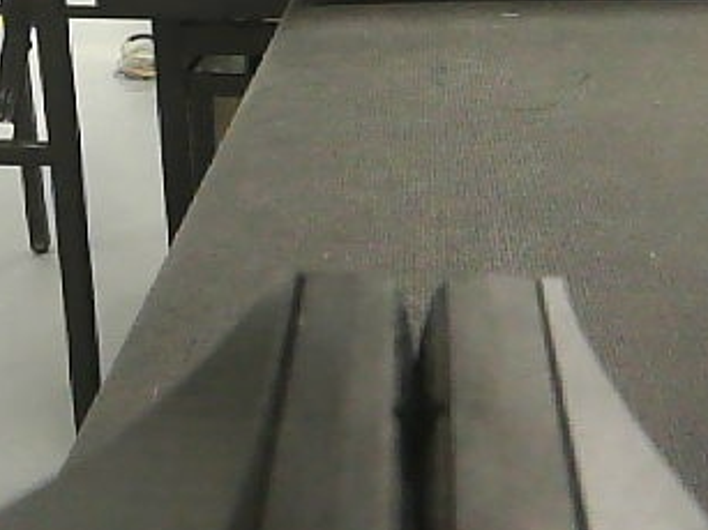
1. Is the surface at (190, 54) more than 170 cm from where the picture was taken?
[A] No
[B] Yes
A
2. Is the surface at (280, 395) more than 22 cm from where the picture was taken?
[A] No
[B] Yes
A
3. Is the surface at (702, 332) more than 110 cm from where the picture was taken?
[A] No
[B] Yes
A
4. Is the surface at (556, 132) more than 30 cm from where the picture was taken?
[A] Yes
[B] No
A
5. Is the surface at (282, 369) more than 20 cm from where the picture was taken?
[A] No
[B] Yes
A
